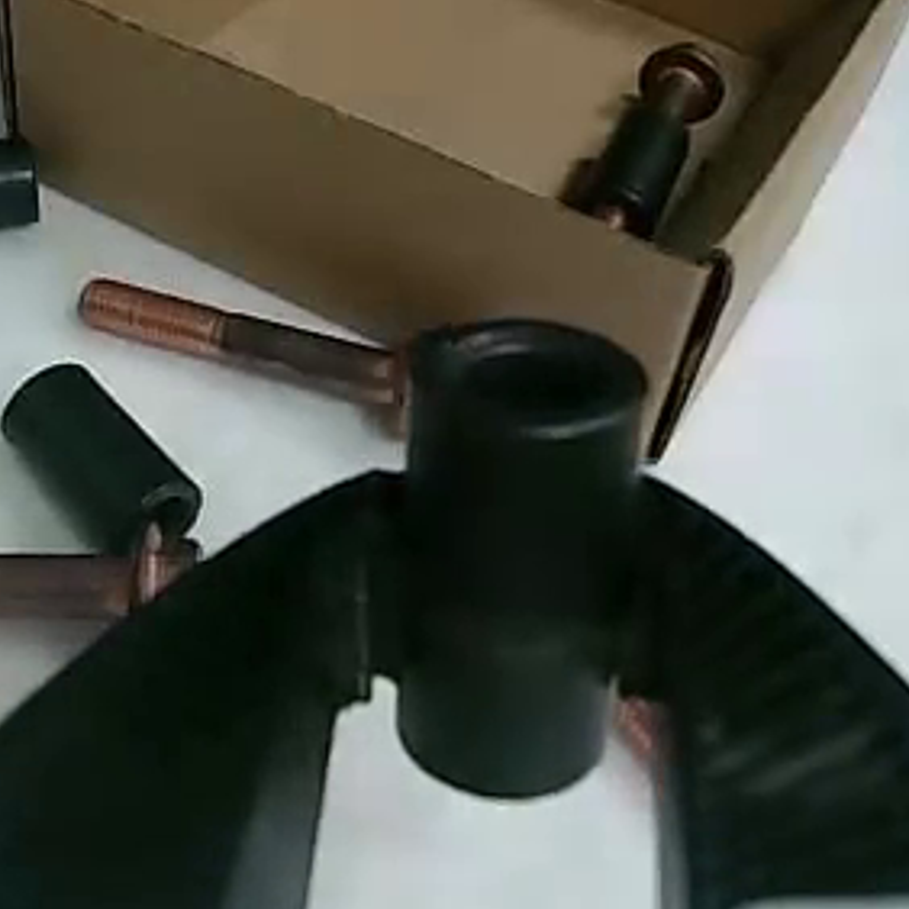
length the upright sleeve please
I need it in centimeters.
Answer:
4.4 cm
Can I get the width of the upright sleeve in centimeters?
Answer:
1.8 cm
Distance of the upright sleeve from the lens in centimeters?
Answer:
12.2 cm
